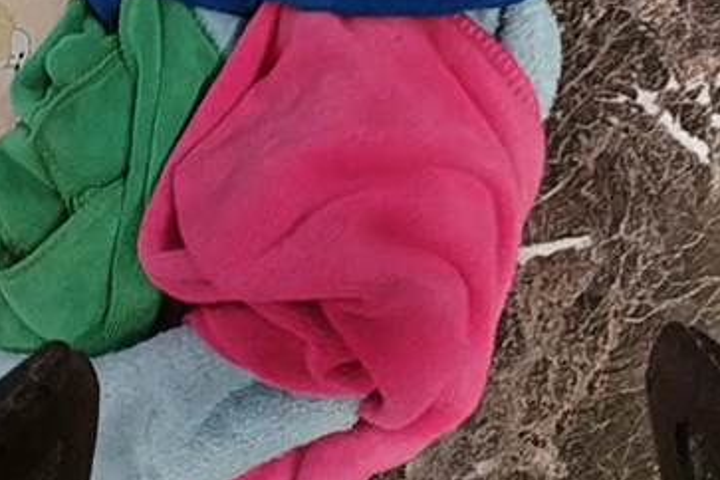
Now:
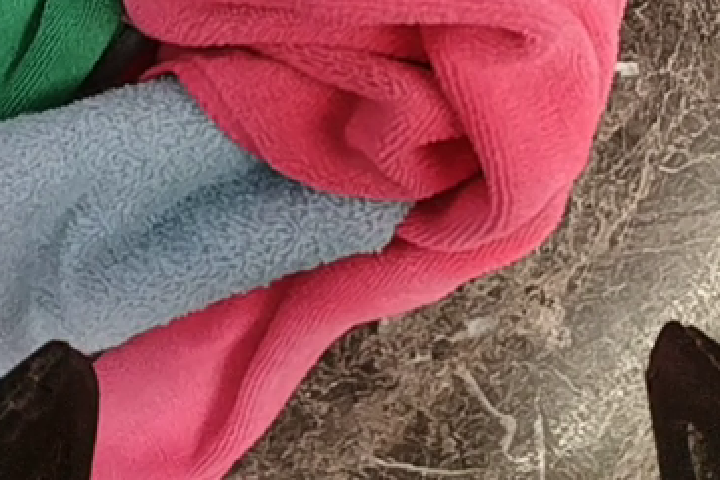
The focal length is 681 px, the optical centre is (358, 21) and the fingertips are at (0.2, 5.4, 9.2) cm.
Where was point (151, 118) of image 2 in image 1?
[181, 353]
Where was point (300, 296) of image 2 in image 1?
[309, 461]
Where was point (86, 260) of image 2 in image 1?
[164, 446]
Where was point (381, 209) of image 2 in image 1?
[339, 403]
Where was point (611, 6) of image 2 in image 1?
[489, 232]
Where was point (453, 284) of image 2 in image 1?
[413, 447]
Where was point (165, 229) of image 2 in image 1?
[212, 421]
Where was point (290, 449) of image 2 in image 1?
out of view
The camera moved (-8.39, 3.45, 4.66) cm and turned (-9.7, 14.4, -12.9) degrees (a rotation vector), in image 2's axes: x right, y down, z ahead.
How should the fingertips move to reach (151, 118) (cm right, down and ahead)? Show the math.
In image 1: (181, 353)
Lens distortion: too large to triangulate
Depth by eye ≈ 15.4 cm
Right of the camera ≈ -4.8 cm
Down from the camera ≈ 2.3 cm
From the fingertips = (right, down, depth) - fingertips = (-4.8, 2.3, 15.4) - (0.2, 5.4, 9.2) = (-5.0, -3.1, 6.2) cm
If I closed now, would that point be between the fingertips? no
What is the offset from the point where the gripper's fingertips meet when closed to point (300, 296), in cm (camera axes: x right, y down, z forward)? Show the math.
In image 1: (309, 461)
Lens distortion: too large to triangulate
Depth by eye ≈ 16.3 cm
Right of the camera ≈ -1.5 cm
Down from the camera ≈ 7.0 cm
From the fingertips = (right, down, depth) - fingertips = (-1.5, 7.0, 16.3) - (0.2, 5.4, 9.2) = (-1.7, 1.6, 7.1) cm
If I closed now, would that point be between the fingertips? no
